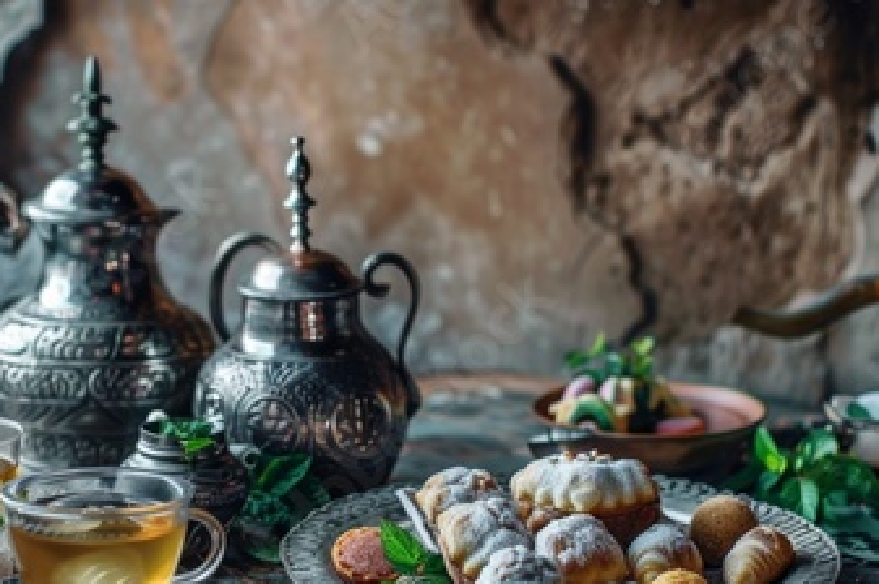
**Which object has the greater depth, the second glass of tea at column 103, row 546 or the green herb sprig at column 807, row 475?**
The green herb sprig.

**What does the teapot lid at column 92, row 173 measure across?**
Roughly 0.3 feet.

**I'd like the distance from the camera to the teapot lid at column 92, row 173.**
Roughly 5.0 feet.

